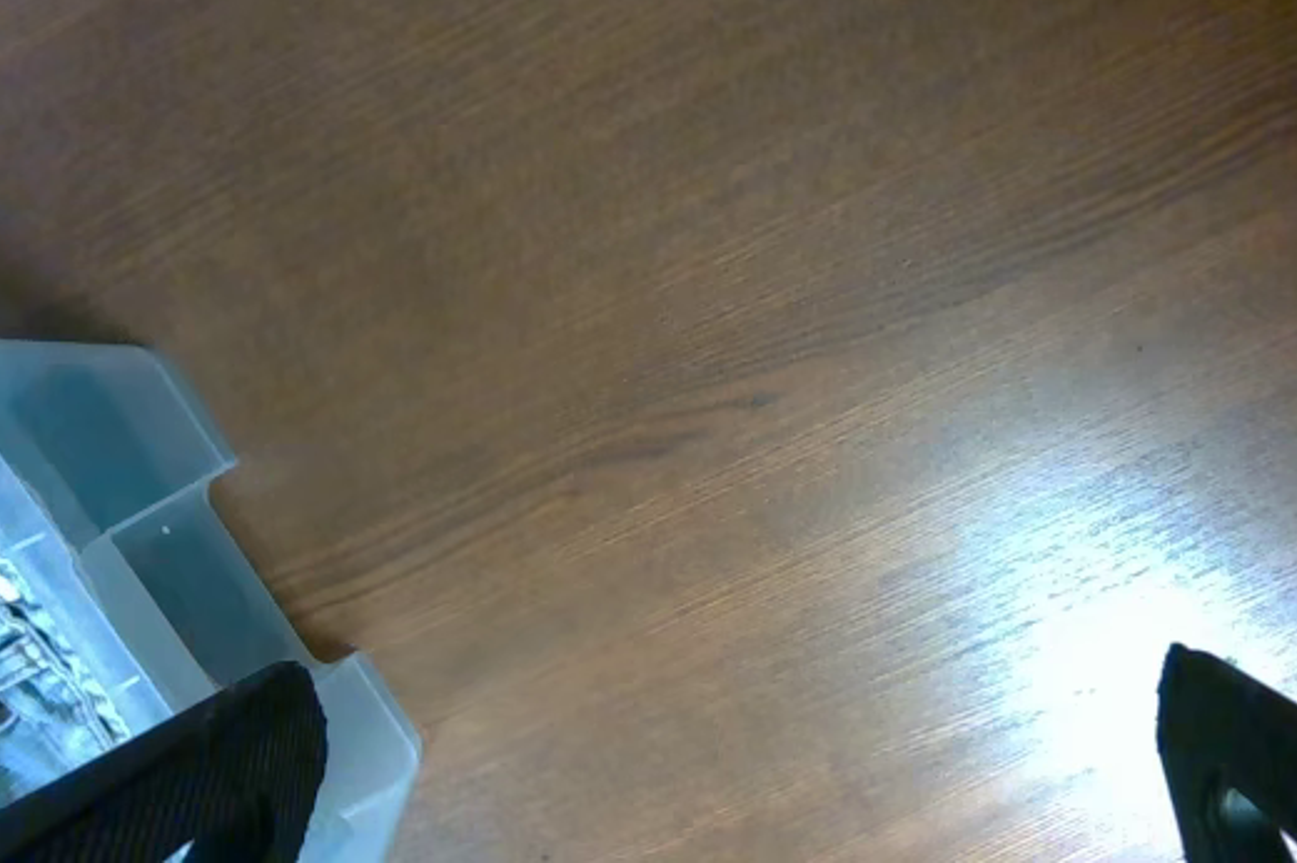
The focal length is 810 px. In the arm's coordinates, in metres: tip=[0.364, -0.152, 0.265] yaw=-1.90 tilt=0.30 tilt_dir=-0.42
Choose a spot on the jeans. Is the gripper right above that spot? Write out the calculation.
Jeans: at (18, 722)
Spot straight below the gripper: (692, 408)
Gap right in the picture ≈ -0.237 m
Gap up in the picture ≈ -0.098 m
Picture right, in the arm's axes = (cos(yaw), sin(yaw)) = (cos(-1.90), sin(-1.90)) = (-0.323, -0.946)
Picture up, in the arm's axes = (-sin(yaw), cos(yaw)) = (0.946, -0.323)
Move = gap right × picture right + gap up × picture up = -0.237 × (-0.323, -0.946) + (-0.098) × (0.946, -0.323) = (-0.016, 0.256) m
Target = tip + move = (0.364, -0.152) + (-0.016, 0.256) = (0.348, 0.104) m
Distance to move = √((-0.016)² + 0.256²) = 0.256 m
Lined up (within 0.02 m)? 0.256 ≥ 0.02, so no
